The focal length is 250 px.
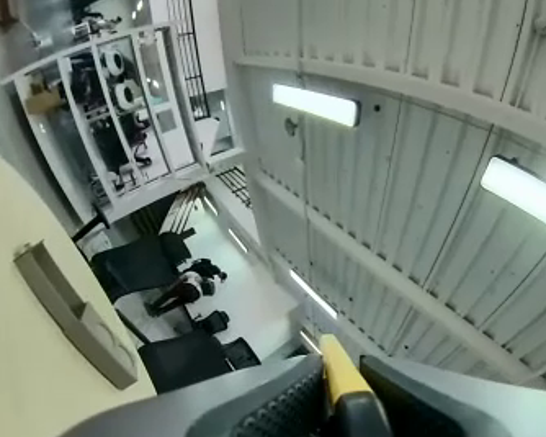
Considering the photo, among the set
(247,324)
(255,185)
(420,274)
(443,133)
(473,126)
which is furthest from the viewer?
(247,324)

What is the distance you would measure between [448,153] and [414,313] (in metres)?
1.998

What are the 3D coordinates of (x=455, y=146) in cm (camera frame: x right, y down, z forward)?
(123.7, -53.5, 138.0)

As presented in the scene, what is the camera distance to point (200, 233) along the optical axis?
7.091 meters

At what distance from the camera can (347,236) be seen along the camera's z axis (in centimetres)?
300.1

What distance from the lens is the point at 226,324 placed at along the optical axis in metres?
5.446

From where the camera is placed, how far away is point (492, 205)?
127.2 cm

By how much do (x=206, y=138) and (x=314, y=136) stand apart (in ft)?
20.050

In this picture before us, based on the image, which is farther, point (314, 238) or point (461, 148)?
point (314, 238)

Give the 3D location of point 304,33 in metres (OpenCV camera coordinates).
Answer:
(0.228, -1.864, 2.179)

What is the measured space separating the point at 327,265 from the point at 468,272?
245.1 centimetres

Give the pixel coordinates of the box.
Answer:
[71, 308]

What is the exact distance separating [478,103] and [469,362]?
2.709 m

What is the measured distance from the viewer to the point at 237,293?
5872 millimetres

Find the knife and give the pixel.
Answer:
(353, 427)

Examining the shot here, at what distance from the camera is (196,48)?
7.443 meters

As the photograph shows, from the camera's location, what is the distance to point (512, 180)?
86.1cm

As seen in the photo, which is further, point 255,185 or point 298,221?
point 255,185

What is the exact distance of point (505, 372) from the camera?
1371 millimetres
